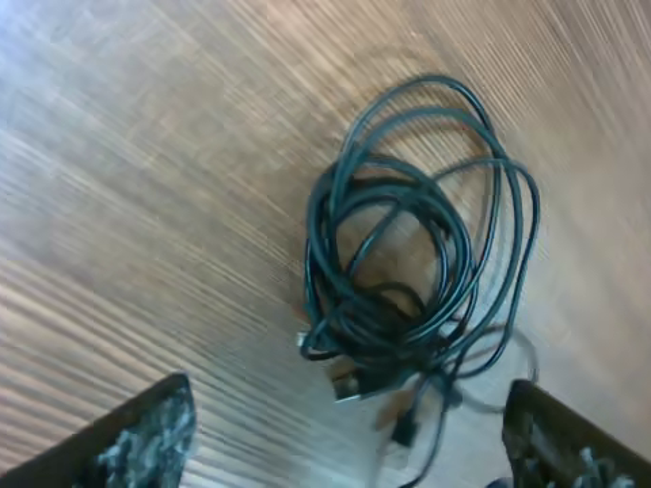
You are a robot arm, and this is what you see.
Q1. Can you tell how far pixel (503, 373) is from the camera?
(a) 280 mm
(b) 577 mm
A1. a

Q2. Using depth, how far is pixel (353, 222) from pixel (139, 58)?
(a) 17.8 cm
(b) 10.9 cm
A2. b

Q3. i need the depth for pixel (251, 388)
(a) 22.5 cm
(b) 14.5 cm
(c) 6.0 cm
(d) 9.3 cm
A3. a

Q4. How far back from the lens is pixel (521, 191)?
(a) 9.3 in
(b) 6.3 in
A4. a

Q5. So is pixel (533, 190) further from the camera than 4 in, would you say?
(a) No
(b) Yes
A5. b

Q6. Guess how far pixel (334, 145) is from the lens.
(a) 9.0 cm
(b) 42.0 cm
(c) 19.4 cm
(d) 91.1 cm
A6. c

